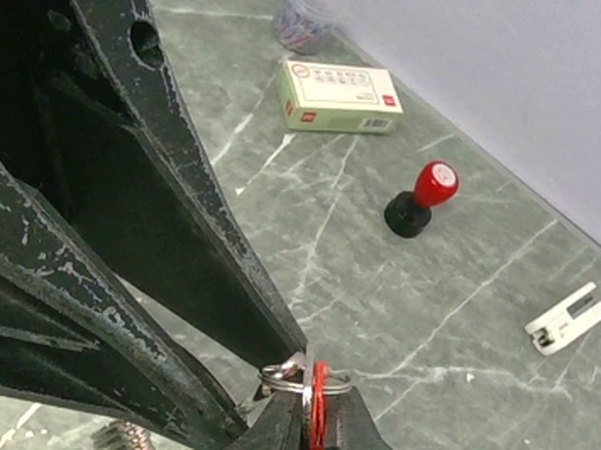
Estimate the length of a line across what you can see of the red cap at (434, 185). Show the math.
Real size ≈ 4.1 cm
Opposite edges: (417, 202), (451, 169)
Apparent size = √((451 − 417)² + (202 − 169)²) = 47 px
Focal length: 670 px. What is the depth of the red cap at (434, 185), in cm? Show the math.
Depth = focal length × real size / apparent size = 670 × 4.1 / 47 = 58.4 cm
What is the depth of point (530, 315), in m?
0.66
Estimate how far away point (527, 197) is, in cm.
73.5
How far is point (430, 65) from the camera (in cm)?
72.1
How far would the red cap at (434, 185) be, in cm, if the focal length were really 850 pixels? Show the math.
Depth = focal length × real size / apparent size = 850 × 4.1 / 47 = 74.1 cm
